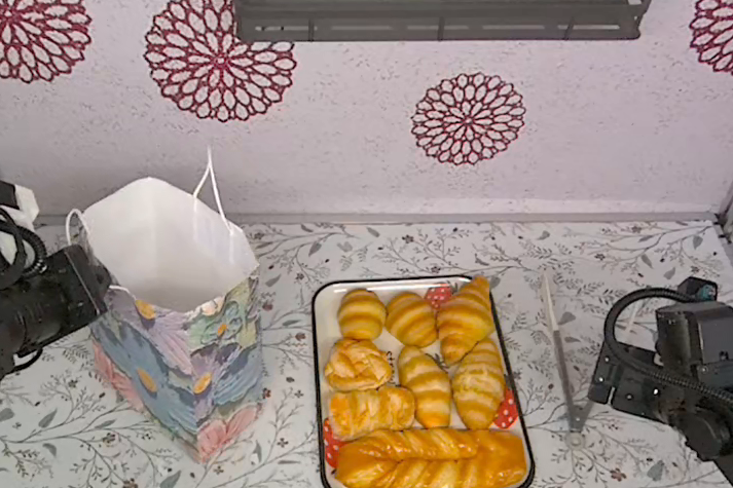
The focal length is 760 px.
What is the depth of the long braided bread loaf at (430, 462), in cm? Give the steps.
True span: about 23.4 cm
Edge pixels: (334, 462), (526, 462)
Span in the image = 526 - 334 = 192 px
Distance from the camera = focal length * true span / span in the image = 760 * 23.4 / 192 = 92.6 cm
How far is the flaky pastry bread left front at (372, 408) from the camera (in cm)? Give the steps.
True span: about 11.6 cm
Edge pixels: (326, 416), (417, 401)
Span in the image = sqrt((417 - 326)^2 + (416 - 401)^2) = 92 px
Distance from the camera = focal length * true span / span in the image = 760 * 11.6 / 92 = 95.8 cm
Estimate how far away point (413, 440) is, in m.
0.948
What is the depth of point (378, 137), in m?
1.175
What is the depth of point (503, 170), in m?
1.222
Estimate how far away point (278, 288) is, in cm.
115.8
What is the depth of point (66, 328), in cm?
66.3
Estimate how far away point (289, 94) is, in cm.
111.0
